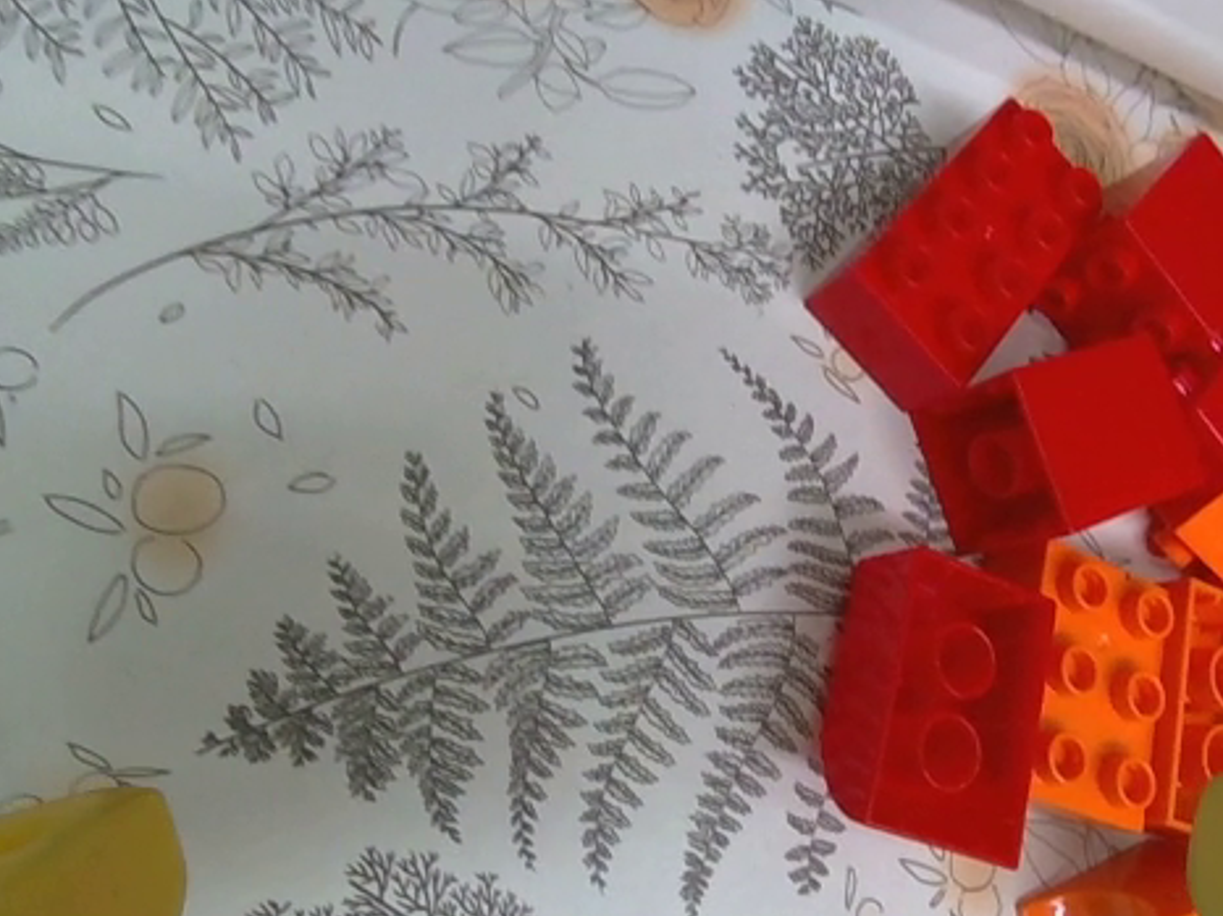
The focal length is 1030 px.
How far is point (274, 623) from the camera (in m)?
0.157
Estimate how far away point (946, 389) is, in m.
0.197
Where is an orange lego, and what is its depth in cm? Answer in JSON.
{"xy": [1156, 702], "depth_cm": 19.1}
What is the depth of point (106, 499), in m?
0.151
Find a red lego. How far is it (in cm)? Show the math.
Location: (940, 688)
Endpoints: (912, 839), (955, 559)
Size in the image = sqrt((955 - 912)^2 + (839 - 559)^2) = 283 px
Physical size ≈ 4.7 cm
Depth = focal length * physical size / size in the image = 1030 * 4.7 / 283 = 17.1 cm
